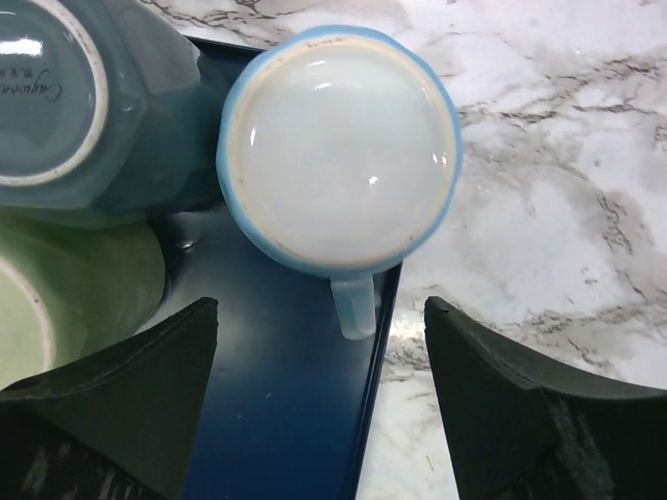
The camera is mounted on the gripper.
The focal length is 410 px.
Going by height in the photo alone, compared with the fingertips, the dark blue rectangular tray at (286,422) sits lower.
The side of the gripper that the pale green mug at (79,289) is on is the left.
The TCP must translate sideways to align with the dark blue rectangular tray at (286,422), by 2.4 centimetres to the left.
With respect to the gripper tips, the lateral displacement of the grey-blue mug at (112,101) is 4.8 centimetres to the left.
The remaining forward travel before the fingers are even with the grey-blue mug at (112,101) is 1.1 centimetres.
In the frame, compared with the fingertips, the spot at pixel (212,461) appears lower.
